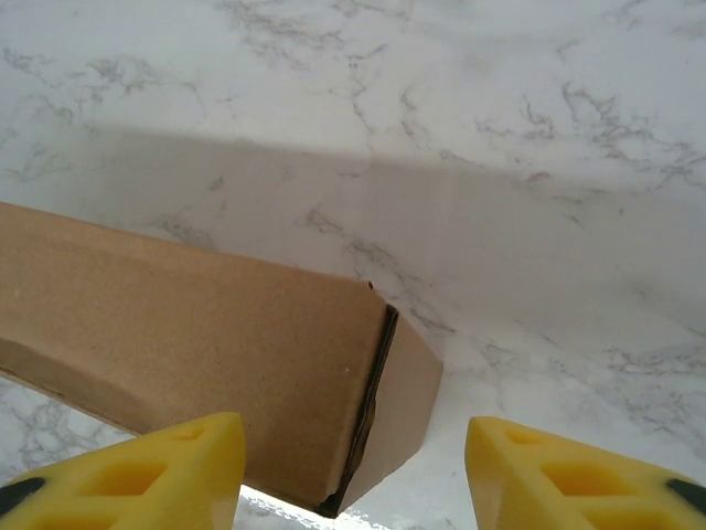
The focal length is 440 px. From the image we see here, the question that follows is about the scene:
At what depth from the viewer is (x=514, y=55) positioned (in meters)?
0.28

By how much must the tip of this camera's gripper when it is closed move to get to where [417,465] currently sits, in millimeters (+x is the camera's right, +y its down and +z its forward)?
(36, 75, 150)

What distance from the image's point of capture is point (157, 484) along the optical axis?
0.06 meters

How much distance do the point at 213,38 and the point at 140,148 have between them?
0.364 feet

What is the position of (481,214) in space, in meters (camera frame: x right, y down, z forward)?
(0.079, -0.033, 0.265)

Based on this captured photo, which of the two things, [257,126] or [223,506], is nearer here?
[223,506]

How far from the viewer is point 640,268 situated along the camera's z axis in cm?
23.4

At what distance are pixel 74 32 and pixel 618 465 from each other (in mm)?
532

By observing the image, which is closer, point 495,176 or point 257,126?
point 495,176

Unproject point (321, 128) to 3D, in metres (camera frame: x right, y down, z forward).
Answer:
(-0.022, -0.100, 0.311)

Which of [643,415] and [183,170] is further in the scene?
[183,170]

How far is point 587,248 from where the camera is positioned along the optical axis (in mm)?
244

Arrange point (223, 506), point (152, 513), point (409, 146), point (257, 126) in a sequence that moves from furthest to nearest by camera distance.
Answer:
point (257, 126), point (409, 146), point (223, 506), point (152, 513)

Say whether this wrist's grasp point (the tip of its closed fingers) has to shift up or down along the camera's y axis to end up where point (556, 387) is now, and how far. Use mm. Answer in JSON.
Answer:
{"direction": "down", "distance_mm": 28}

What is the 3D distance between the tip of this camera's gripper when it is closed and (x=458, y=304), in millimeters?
176

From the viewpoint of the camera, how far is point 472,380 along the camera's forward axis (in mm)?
246

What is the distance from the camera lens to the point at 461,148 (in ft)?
0.91

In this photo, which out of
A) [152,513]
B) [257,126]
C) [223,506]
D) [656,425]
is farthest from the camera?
[257,126]

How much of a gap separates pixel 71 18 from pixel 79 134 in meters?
0.14

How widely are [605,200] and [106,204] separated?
0.36 m

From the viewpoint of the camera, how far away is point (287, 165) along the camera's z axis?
1.026 feet

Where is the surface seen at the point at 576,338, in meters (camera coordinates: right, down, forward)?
(0.122, 0.038, 0.235)

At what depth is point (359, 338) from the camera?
11.4 cm

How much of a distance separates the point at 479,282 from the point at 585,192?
80 millimetres

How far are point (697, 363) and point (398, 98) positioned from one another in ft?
0.76

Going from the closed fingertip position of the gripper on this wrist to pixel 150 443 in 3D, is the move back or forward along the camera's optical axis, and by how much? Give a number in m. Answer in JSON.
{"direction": "back", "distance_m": 0.017}

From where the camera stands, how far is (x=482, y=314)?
25.2 cm
